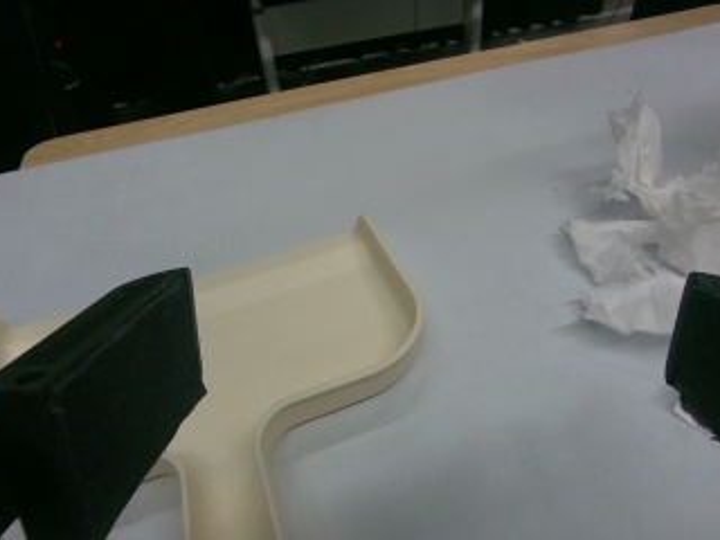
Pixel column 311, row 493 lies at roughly 6.5 inches from the camera.
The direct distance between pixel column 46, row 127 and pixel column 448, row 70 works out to 44.5 inches.
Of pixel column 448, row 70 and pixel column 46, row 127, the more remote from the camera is pixel column 46, row 127.
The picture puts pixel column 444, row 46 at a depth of 85.7 inches.
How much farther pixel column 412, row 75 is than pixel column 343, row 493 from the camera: 12.6 inches.
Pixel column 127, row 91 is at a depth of 73.4 inches.
